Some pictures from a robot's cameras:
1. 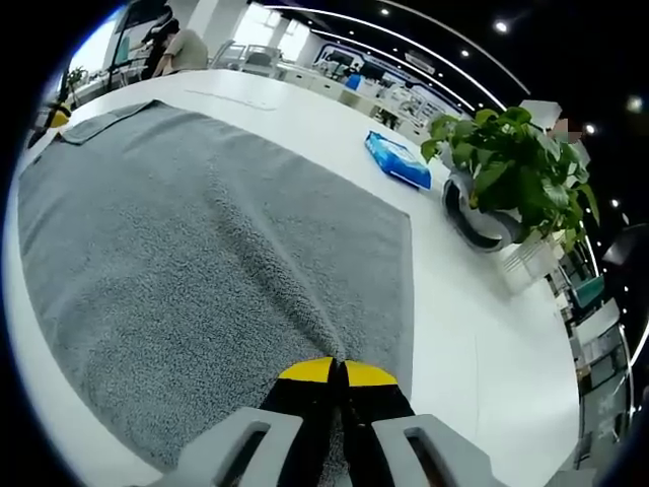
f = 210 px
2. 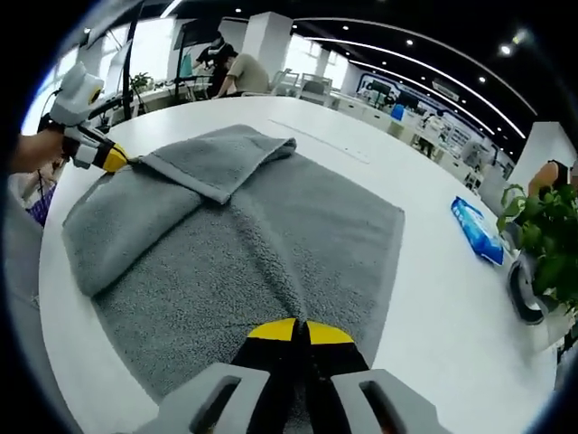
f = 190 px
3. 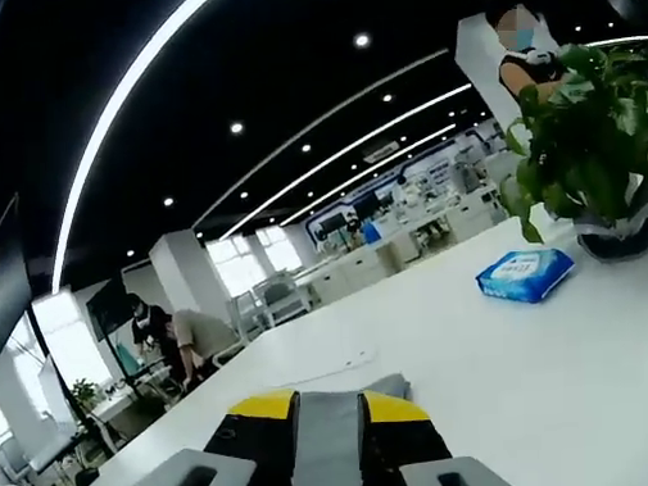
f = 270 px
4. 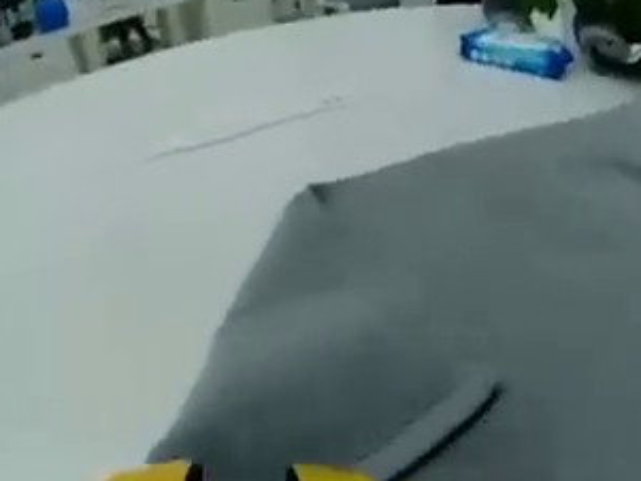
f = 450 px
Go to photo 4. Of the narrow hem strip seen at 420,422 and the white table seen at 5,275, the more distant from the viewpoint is the white table.
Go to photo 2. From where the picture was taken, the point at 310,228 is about 17.7 cm away.
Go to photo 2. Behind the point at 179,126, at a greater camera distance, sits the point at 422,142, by 310.9 cm.
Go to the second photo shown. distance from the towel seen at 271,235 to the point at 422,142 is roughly 490.7 cm
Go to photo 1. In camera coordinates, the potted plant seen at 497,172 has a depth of 22.3 cm.
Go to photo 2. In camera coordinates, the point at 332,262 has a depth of 15.6 cm.
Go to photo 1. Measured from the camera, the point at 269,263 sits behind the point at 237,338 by 3.4 cm.
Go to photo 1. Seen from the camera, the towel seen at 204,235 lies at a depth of 12.9 cm.
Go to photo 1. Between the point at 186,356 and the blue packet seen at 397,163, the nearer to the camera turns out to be the point at 186,356.
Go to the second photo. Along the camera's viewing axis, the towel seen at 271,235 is 15.5 cm out.
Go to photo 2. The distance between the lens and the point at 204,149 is 18.2 cm.
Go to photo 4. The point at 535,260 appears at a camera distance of 25.5 cm.
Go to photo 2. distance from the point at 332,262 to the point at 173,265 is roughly 12.5 cm
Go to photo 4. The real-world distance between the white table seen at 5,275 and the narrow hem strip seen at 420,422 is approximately 30.0 cm.
